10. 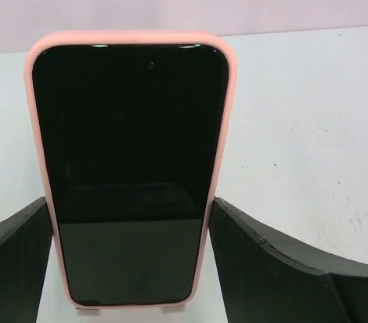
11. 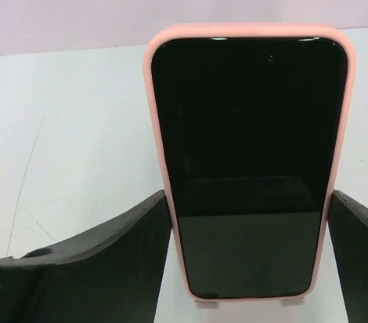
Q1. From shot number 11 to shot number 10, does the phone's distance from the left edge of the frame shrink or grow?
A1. Shrink

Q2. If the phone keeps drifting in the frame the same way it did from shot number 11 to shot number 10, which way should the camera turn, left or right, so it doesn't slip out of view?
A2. Left

